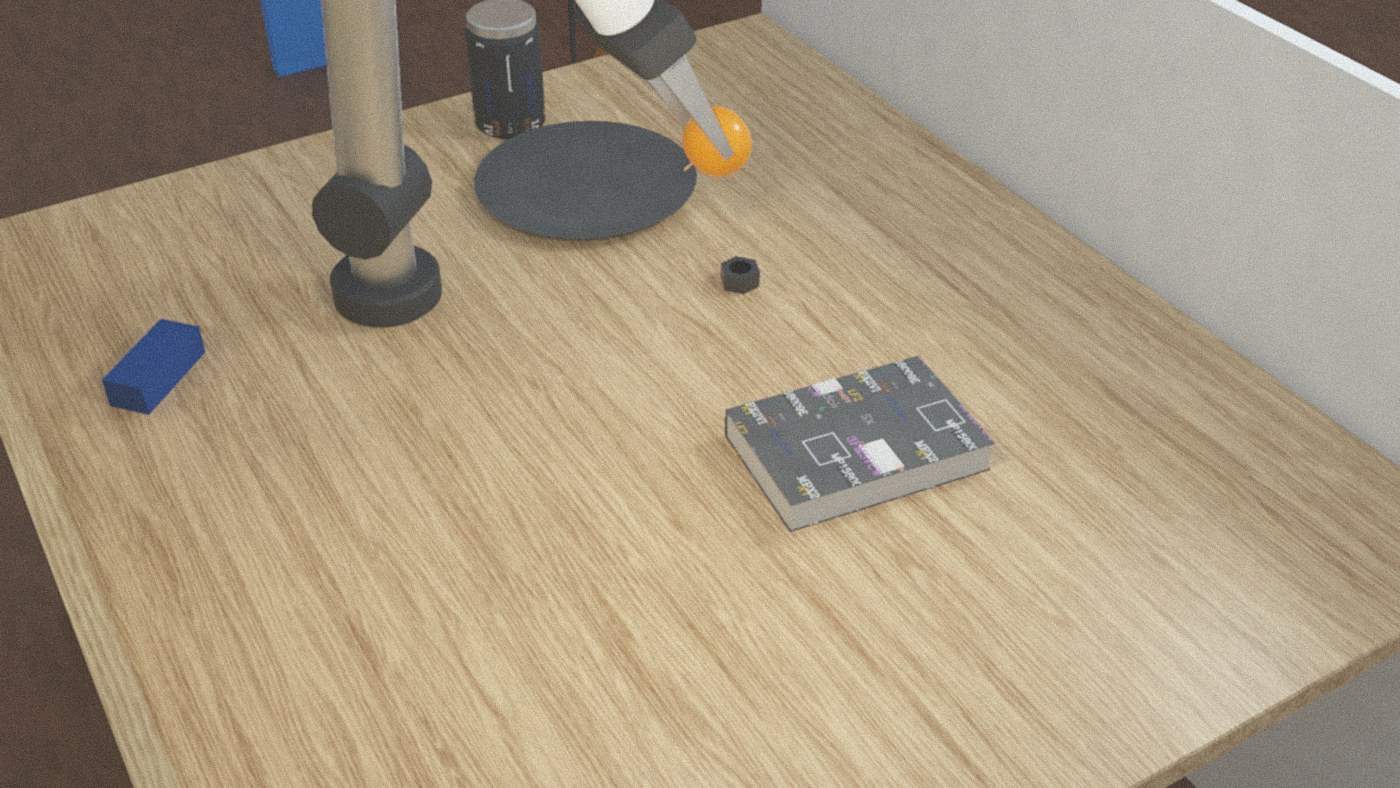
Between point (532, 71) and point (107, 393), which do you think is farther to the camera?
point (532, 71)

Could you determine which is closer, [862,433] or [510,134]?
[862,433]

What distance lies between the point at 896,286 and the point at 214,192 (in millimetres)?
800

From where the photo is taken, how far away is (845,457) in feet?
4.582

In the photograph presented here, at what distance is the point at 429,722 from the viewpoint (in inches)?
47.54

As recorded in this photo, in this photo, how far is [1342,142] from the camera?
137.8cm

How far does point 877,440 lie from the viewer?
1415 mm

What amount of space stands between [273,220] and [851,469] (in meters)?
0.771

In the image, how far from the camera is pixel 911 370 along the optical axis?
1.494 metres

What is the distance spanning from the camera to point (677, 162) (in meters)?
1.828

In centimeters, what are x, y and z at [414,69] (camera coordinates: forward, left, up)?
(330.1, 61.2, 69.5)

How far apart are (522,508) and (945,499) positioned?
0.384 m

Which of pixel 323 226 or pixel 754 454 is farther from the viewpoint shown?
pixel 323 226

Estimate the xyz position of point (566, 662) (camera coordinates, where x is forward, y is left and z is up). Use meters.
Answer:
(1.255, 0.109, -0.219)

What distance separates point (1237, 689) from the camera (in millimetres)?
1235

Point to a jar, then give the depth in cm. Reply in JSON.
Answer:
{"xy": [505, 67], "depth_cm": 182.6}

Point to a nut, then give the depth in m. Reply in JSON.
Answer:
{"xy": [740, 275], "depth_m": 1.638}

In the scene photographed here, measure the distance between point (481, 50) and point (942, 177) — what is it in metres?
0.565

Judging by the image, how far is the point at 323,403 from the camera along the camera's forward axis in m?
1.506
